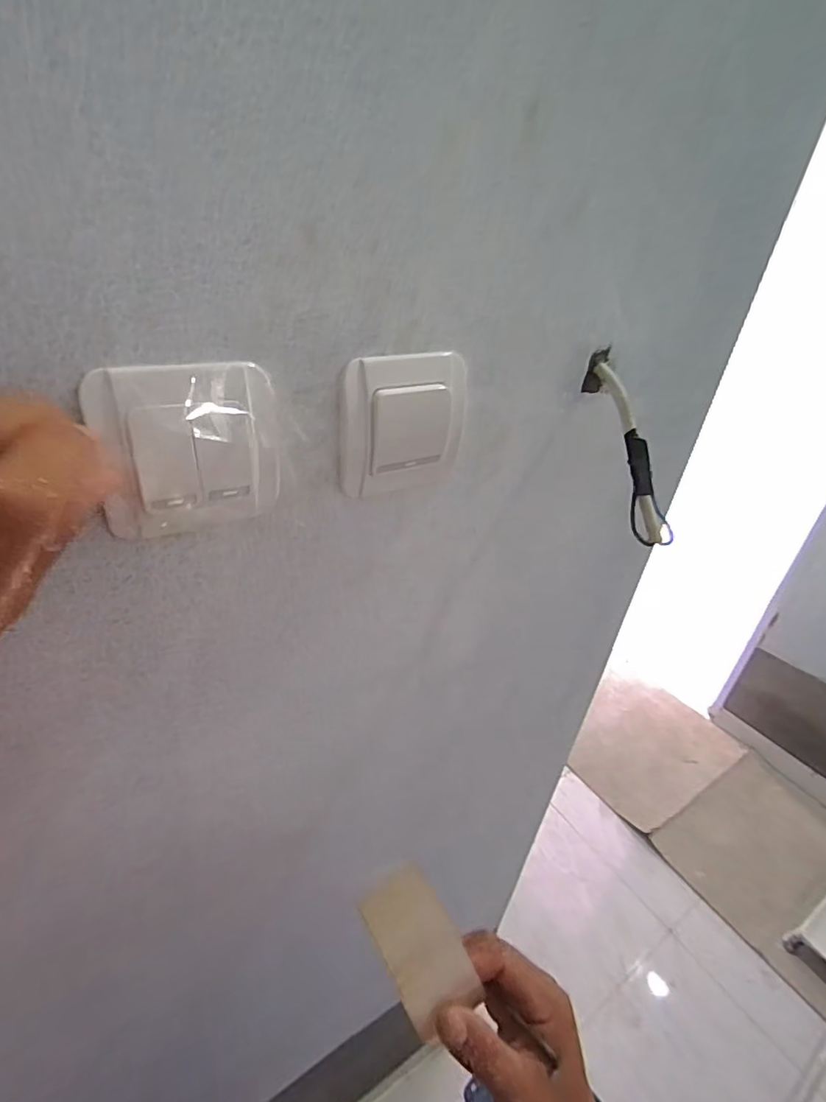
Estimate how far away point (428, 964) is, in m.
0.324
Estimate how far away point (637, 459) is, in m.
0.378
